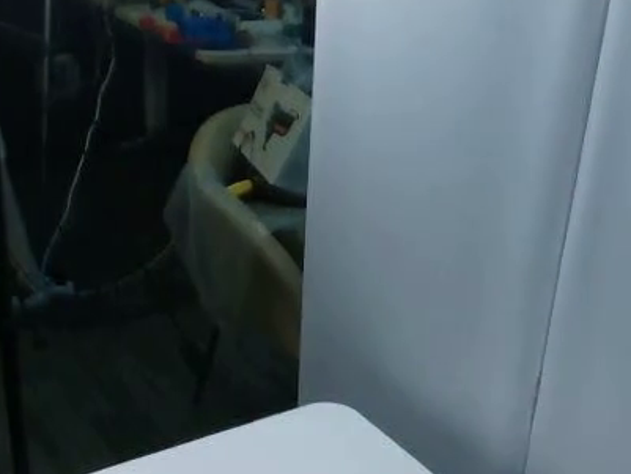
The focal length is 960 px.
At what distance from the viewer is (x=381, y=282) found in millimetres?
1093

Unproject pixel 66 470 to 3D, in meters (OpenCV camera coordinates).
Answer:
(-0.560, 0.527, 2.182)

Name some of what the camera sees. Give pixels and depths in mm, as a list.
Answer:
- partition (583, 188): 795 mm

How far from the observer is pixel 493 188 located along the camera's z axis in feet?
2.94

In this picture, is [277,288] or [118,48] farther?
[118,48]

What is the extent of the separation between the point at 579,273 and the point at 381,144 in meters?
0.32

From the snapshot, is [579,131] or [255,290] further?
[255,290]

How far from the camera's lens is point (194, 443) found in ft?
3.05

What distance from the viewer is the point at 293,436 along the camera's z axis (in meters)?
0.95

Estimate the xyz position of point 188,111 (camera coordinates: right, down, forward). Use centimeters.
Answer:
(-43.5, -42.9, 338.2)

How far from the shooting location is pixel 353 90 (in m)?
1.09

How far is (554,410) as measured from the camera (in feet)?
2.83

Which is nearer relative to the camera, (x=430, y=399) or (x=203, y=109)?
(x=430, y=399)

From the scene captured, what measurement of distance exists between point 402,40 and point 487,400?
0.38 metres

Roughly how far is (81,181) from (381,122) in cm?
269.4

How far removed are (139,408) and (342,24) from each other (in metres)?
1.58

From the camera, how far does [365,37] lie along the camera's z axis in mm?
1049

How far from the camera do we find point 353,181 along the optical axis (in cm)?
111.7
